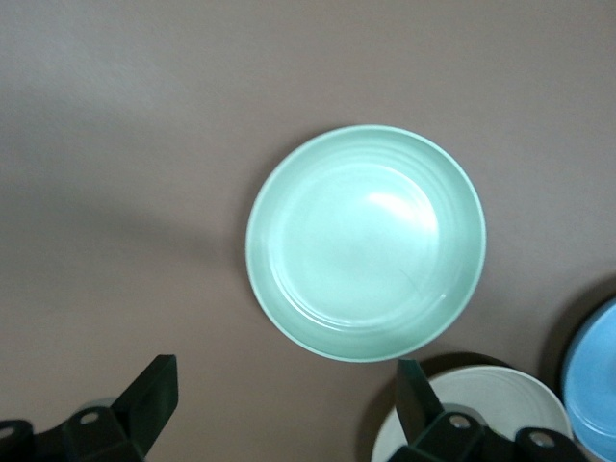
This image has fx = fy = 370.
Q1. Camera stays still; the blue plate near 589,371 moves. Right or left to be horizontally centred?
A1. Left

Q2. Is the direct distance between the mint-green plate near 367,233 and the gripper's fingertips at most 0.09 m? Answer yes or no.
A2. No

Q3. As the frame is displayed, does the mint-green plate near 367,233 sit down or up from the blue plate near 589,371?
A3. Up

